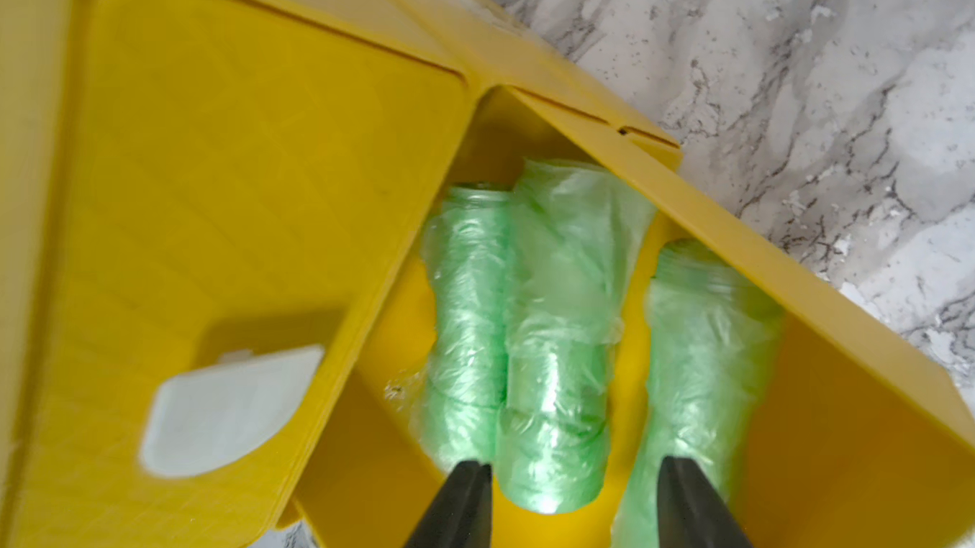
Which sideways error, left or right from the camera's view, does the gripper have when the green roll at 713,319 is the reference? Left
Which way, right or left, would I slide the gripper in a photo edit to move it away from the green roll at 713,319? Left
